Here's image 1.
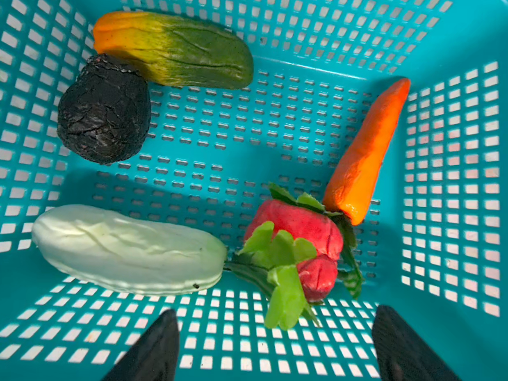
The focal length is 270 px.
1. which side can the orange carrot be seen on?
Right
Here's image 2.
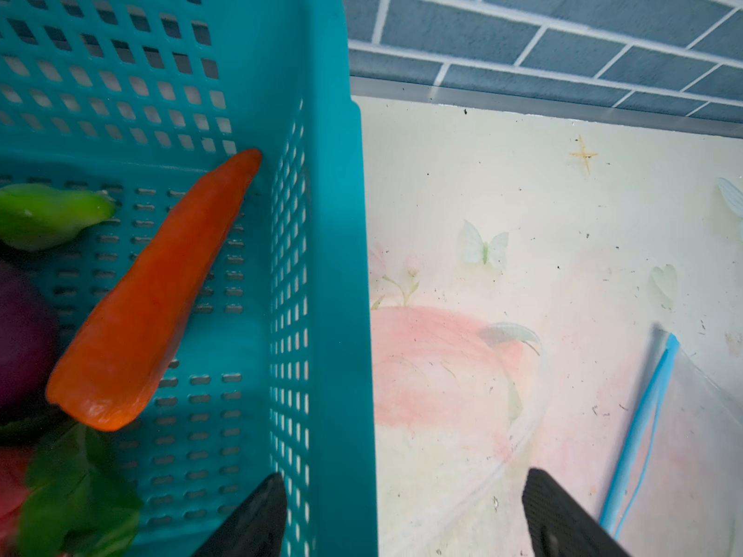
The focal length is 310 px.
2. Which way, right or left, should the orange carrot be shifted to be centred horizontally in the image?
Right
